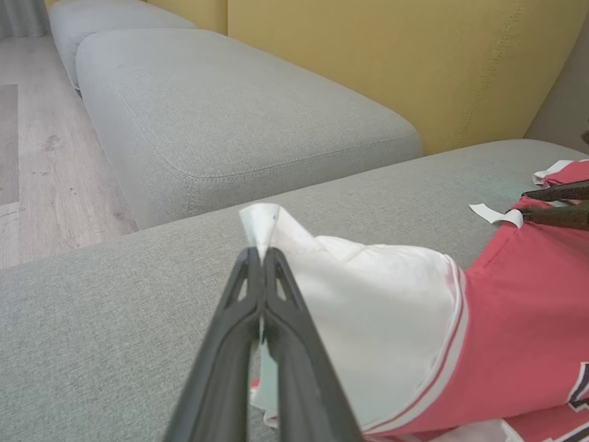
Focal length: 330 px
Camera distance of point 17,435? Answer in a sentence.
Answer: Point 17,435 sits 15.3 centimetres from the camera.
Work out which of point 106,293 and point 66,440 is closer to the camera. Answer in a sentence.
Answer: Checking point 106,293 against point 66,440, the one with less depth is point 66,440.
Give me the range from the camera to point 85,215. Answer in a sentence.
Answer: Looking through the camera, point 85,215 is about 84.1 centimetres away.
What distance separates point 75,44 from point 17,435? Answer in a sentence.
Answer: distance from point 75,44 to point 17,435 is roughly 150.0 centimetres
